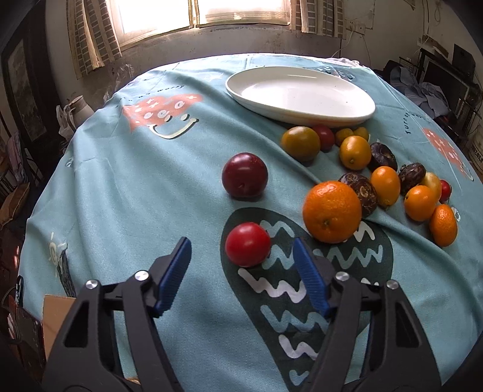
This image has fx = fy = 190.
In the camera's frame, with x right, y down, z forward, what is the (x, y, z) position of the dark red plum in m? (0.002, -0.013, 0.146)
